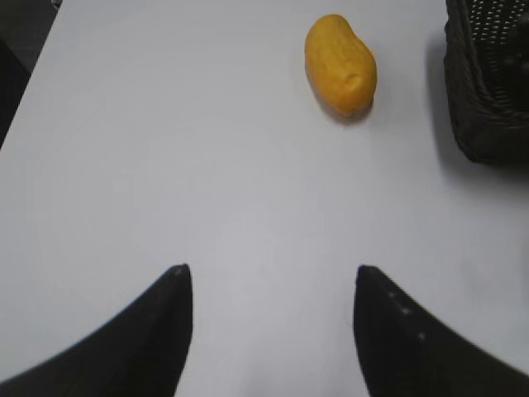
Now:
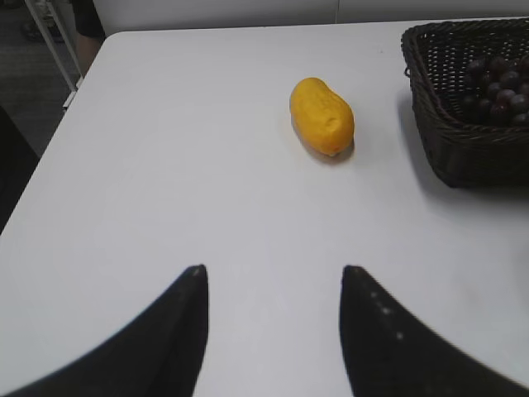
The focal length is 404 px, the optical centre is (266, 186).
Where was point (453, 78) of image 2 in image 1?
[496, 29]
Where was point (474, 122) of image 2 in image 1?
[510, 86]
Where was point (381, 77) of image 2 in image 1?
[413, 13]
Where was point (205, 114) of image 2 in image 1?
[209, 49]
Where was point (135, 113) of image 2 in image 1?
[129, 43]
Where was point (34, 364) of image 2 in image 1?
[36, 326]
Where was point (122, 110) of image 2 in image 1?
[115, 37]
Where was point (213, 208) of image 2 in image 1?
[216, 168]
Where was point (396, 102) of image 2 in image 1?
[425, 50]
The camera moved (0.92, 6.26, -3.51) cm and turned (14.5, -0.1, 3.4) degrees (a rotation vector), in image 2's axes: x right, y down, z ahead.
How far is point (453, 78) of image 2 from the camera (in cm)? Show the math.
Match in image 1: (496, 29)
Lens distortion: small
With the camera's turn undone = (496, 29) rotated by (-14.5, 0.1, -3.4) degrees = (476, 126)
Shift in y = 126 - 78 = 48 px
Pixels from centre = 126 - 186 = -60 px
Depth = (focal length * move down - pixels from centre * move ahead) / shift = (404 * 6.26 - (-60) * (-3.51)) / 48 = (2529.04 - 210.6) / 48 = 2318.44 / 48 = 48.3 cm
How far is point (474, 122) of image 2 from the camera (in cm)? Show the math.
Match in image 1: (510, 86)
Lens distortion: small
With the camera's turn undone = (510, 86) rotated by (-14.5, 0.1, -3.4) degrees = (500, 176)
Shift in y = 176 - 122 = 54 px
Pixels from centre = 176 - 186 = -10 px
Depth = (focal length * move down - pixels from centre * move ahead) / shift = (404 * 6.26 - (-10) * (-3.51)) / 54 = (2529.04 - 35.1) / 54 = 2493.94 / 54 = 46.2 cm
